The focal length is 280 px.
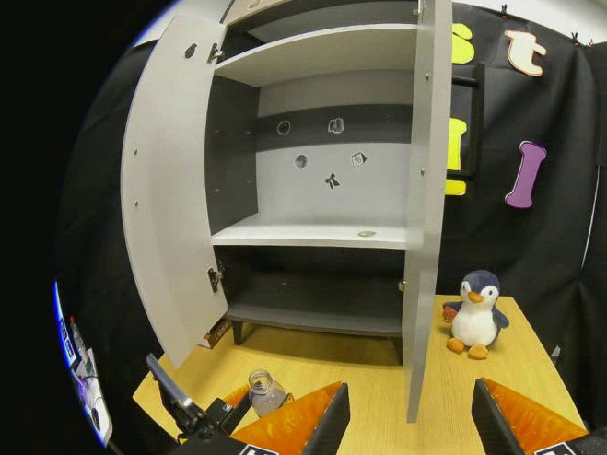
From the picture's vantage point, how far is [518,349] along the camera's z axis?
43.7cm

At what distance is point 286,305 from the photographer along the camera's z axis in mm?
576

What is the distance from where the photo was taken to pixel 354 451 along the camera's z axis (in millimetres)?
285

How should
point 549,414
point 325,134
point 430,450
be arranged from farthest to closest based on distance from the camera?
point 325,134
point 430,450
point 549,414

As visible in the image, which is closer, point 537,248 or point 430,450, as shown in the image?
point 430,450

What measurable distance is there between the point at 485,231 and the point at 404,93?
62.8cm

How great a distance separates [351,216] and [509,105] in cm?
72.8

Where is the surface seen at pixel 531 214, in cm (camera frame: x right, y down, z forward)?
(76.3, -10.3, 73.0)

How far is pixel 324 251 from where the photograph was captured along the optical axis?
28.67 inches

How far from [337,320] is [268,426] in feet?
1.409

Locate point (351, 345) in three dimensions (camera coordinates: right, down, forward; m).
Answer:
(0.099, 0.301, 0.574)

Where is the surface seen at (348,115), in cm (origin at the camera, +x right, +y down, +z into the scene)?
(7.5, -30.2, 59.5)

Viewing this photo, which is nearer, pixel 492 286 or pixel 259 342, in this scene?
pixel 492 286

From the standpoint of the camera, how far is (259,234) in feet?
1.744

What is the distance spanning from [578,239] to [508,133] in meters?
0.536

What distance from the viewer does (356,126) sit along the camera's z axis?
23.47 inches

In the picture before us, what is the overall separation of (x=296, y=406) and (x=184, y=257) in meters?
0.473

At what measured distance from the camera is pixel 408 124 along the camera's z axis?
0.547 metres

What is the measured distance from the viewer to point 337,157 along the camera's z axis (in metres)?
0.631

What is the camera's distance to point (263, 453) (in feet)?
0.201

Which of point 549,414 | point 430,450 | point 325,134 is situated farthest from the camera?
point 325,134

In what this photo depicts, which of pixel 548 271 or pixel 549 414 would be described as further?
pixel 548 271

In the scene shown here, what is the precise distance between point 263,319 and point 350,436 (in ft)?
0.993
